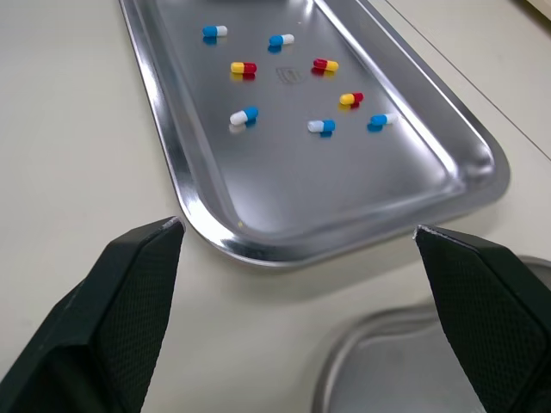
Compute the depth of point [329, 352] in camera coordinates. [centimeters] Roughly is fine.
About 15 cm.
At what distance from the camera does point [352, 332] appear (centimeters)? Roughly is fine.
About 15 cm.
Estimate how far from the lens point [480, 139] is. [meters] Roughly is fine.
About 0.22 m.
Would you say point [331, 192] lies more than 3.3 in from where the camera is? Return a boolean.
True
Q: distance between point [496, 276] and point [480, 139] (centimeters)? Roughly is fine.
About 19 cm.
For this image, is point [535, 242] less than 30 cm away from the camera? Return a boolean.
True
